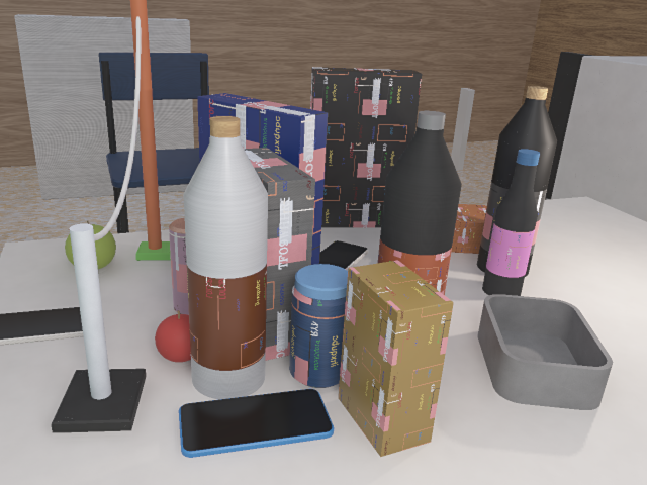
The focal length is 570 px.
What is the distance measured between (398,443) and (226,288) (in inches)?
9.31

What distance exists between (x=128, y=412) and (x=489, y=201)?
25.98 inches

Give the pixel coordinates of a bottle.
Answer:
(513, 230)

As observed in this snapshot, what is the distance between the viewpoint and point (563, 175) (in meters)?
1.930

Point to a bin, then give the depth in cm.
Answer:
(543, 342), 79.8 cm

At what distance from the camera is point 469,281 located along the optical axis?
0.966 meters

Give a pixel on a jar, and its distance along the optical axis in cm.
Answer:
(317, 324), 63.9 cm

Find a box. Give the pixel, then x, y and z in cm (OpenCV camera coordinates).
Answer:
(363,137), at (7.6, -19.9, 109.0)

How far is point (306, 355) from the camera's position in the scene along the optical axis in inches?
25.91

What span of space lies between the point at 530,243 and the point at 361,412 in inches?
16.78

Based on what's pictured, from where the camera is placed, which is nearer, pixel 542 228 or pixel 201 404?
pixel 201 404

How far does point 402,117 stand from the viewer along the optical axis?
3.560 feet

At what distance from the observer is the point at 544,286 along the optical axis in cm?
96.4

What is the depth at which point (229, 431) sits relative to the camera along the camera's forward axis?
0.590 m

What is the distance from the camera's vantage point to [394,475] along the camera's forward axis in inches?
22.11

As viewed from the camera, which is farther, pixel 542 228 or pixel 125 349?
pixel 542 228

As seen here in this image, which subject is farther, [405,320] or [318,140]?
[318,140]

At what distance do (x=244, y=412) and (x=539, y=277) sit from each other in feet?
1.983

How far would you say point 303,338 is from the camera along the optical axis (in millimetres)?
652

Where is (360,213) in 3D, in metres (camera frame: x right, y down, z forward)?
(0.074, -0.058, 1.152)

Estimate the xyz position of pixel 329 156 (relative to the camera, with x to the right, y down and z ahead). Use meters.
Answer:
(0.010, -0.165, 1.096)
